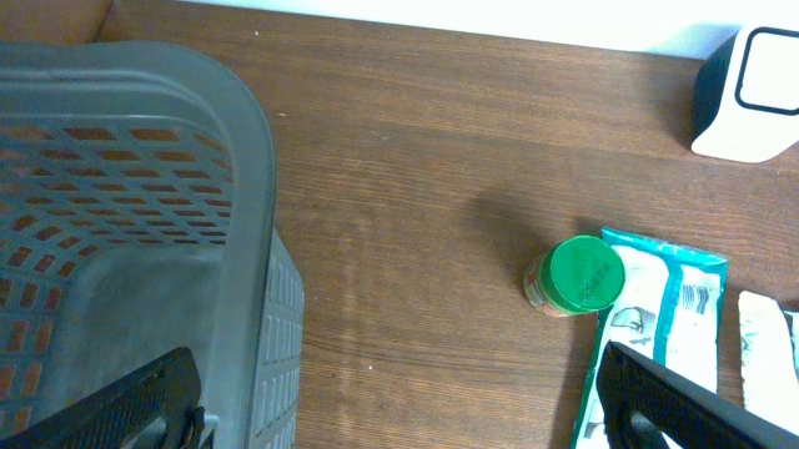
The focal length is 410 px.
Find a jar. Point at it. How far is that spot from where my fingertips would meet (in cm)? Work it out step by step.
Where the fingertips would meet: at (396, 368), depth: about 9.5 cm
Jar: at (572, 282), depth: about 35.2 cm
Ahead = object depth - fingertip depth = 35.2 - 9.5 = 25.7 cm
Right of the fingertips: about 15.0 cm
Down from the fingertips: about 1.6 cm
Straight-line distance = sqrt(ahead^2 + right^2 + down^2) = sqrt(25.7^2 + 15.0^2 + 1.6^2) = 29.8 cm
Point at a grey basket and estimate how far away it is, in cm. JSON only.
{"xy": [147, 268], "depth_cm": 41.4}
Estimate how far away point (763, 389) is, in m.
0.393
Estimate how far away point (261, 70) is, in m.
0.510
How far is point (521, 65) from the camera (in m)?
0.514
